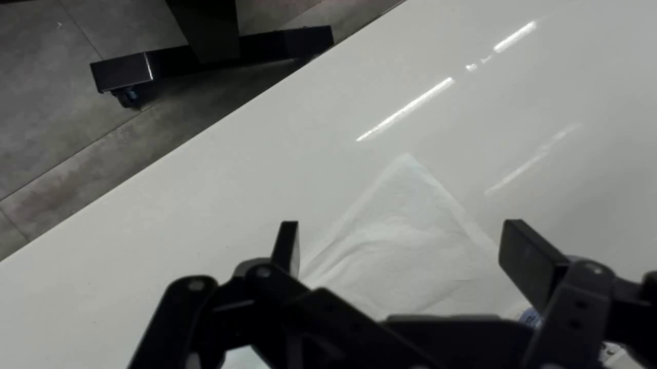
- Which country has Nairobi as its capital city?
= Nairobi is the capital city of Kenya.
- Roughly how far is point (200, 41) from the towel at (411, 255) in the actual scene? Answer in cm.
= 67.3
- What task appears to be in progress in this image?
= A gripper appears to be positioned to handle a thin white cloth or tissue on a table.
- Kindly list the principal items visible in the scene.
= Gripper, white cloth or tissue, white table, dark wheeled base, grey floor
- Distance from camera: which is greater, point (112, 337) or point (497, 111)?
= point (497, 111)
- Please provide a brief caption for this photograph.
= Black gripper above a white tabletop
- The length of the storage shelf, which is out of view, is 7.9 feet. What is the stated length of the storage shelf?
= 7.9 feet
